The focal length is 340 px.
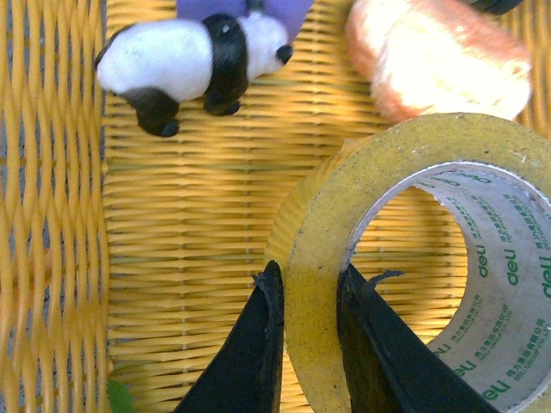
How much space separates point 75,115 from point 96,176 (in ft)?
0.090

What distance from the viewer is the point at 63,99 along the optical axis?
0.142 m

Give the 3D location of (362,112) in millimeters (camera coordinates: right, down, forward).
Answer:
(47, -54, 185)

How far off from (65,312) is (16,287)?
0.073 ft

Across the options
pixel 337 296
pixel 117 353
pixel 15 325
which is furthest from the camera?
pixel 117 353

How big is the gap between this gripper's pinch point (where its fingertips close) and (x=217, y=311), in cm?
8.0

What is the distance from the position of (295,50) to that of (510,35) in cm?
10.0

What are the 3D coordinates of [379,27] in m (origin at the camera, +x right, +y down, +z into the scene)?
(0.045, -0.080, 0.147)

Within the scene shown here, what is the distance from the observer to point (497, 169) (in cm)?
9.8

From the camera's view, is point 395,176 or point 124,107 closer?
point 395,176

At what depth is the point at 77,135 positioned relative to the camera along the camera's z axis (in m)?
0.150

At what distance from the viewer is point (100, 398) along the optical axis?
145 mm

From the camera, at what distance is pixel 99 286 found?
0.499ft

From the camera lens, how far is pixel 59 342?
131 millimetres

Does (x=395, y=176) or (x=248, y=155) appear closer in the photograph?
(x=395, y=176)

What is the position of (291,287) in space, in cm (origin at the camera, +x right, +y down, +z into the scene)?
(0.4, 2.0, 9.1)

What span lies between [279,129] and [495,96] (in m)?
0.099

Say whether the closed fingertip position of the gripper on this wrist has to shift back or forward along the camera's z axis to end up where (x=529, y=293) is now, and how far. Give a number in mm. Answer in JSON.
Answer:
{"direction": "forward", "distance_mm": 19}

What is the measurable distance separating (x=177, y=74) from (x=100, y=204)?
0.229 ft

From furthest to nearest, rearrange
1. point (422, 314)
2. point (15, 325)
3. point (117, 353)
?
point (422, 314), point (117, 353), point (15, 325)

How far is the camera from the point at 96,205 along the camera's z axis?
0.154 m

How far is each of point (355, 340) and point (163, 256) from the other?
110 millimetres

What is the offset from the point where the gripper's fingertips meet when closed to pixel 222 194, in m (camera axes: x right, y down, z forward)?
(-0.036, -0.027, 0.069)

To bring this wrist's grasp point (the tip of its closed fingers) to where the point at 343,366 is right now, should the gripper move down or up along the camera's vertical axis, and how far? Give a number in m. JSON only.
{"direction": "down", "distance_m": 0.023}

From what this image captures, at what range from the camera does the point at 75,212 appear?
14.3 cm

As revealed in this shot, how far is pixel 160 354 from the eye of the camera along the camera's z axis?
15.7 centimetres

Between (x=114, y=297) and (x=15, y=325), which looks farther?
(x=114, y=297)
